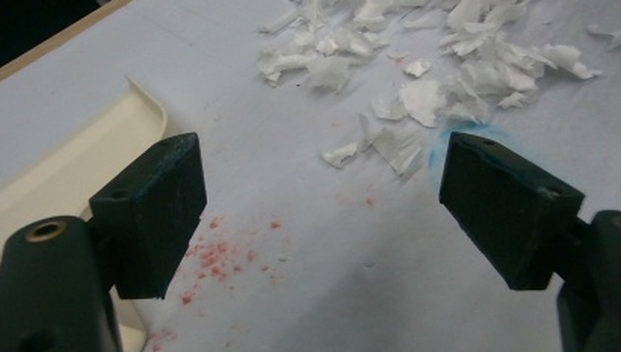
Which is closer to the camera if you compare the dustpan seen at (68, 165) and pixel (26, 233)?
pixel (26, 233)
Is pixel (278, 154) set back farther from the camera than pixel (27, 248)? Write 1 for yes and 0 for no.
1
How much deeper does pixel (253, 94) sit in the image than pixel (367, 272)? No need to be exact.
around 3 in
